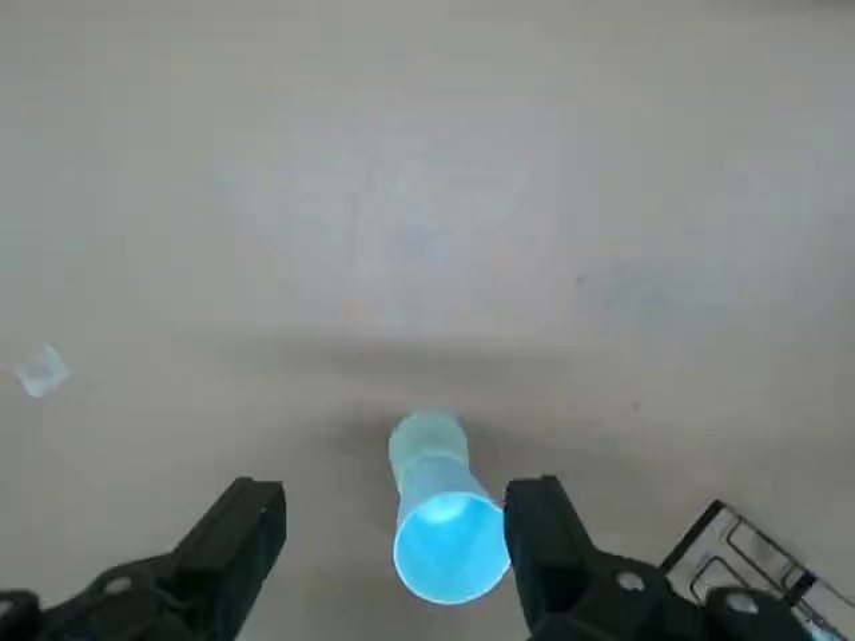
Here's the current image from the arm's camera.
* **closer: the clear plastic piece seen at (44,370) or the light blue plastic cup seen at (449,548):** the light blue plastic cup
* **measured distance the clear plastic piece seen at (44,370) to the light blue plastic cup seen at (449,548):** 38.6 centimetres
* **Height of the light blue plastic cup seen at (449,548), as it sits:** 15.8 centimetres
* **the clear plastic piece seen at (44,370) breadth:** 4.0 centimetres
